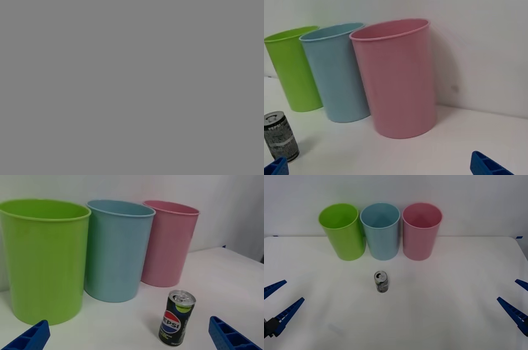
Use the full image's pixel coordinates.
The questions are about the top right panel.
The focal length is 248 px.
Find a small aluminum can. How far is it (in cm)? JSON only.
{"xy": [279, 135], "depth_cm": 49.5}
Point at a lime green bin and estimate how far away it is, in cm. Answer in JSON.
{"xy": [292, 68], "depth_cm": 67.1}
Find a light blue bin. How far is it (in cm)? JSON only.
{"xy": [337, 71], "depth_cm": 56.8}
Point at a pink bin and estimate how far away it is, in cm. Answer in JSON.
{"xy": [397, 75], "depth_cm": 46.1}
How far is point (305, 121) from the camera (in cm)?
67.9
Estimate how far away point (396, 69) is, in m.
0.455
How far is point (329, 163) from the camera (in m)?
0.495
